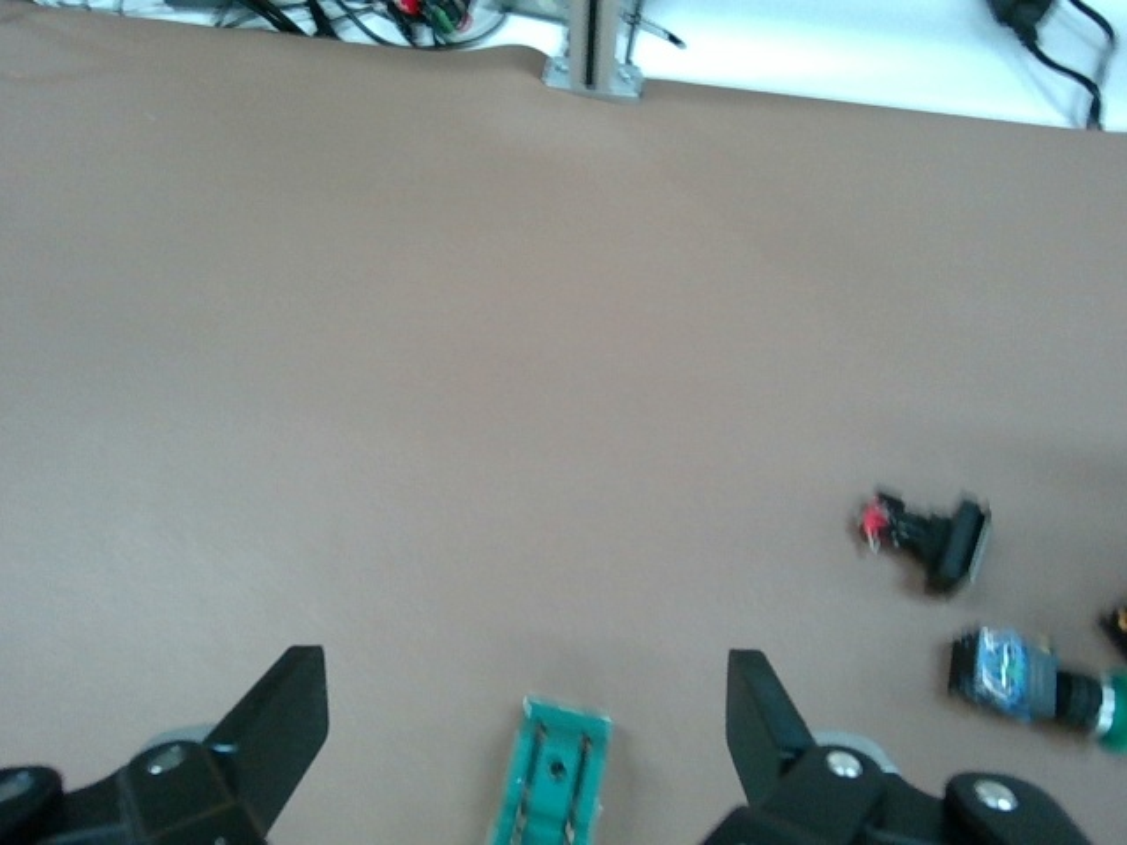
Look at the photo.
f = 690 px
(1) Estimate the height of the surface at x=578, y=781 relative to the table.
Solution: 44 mm.
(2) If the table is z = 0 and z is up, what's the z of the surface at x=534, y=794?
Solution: 47 mm.
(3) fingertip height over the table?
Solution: 214 mm.
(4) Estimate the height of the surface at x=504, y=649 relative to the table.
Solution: 0 mm.
